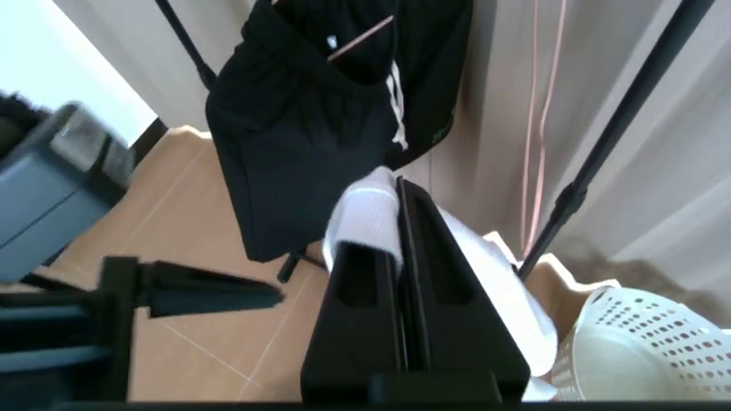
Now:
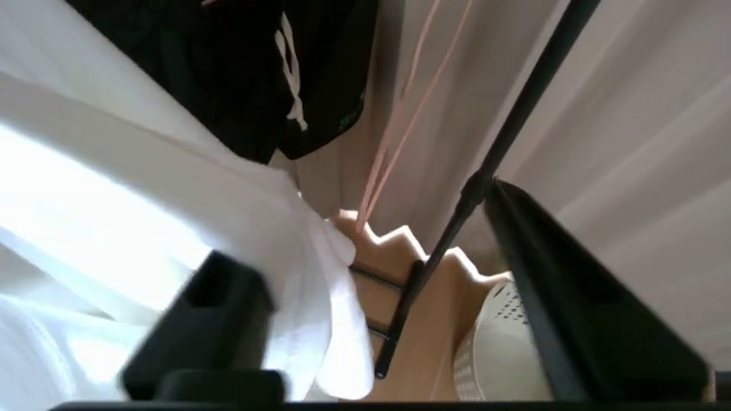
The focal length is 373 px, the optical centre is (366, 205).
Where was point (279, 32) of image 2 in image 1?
[389, 75]
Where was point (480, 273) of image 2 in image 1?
[577, 281]
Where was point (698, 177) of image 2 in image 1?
out of view
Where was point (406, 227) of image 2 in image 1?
[495, 233]
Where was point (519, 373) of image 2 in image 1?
[624, 384]
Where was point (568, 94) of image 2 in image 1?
[671, 96]
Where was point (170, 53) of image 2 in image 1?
[308, 102]
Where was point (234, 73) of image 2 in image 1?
[354, 111]
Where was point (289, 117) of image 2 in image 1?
[394, 140]
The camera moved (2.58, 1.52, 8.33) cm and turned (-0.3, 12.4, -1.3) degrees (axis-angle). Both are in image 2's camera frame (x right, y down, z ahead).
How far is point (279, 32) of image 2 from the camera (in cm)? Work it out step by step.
Match in image 1: (389, 75)
Lens distortion: small
Corrected for the turn = (389, 75) rotated by (0.3, -12.4, 1.3) degrees = (311, 71)
Disparity in y = 71 - 32 = 39 px
Pixels from centre = 71 - 205 = -134 px
Depth = (focal length * move down - pixels from centre * move ahead) / disparity = (373 * 1.52 - (-134) * 8.33) / 39 = (566.96 - (-1116.22)) / 39 = 1683.18 / 39 = 43.2 cm
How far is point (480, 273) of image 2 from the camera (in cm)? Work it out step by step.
Match in image 1: (577, 281)
Lens distortion: small
Corrected for the turn = (577, 281) rotated by (0.3, -12.4, 1.3) degrees = (479, 276)
Disparity in y = 276 - 273 = 3 px, too small to triangulate
Depth by eye: about 128.7 cm
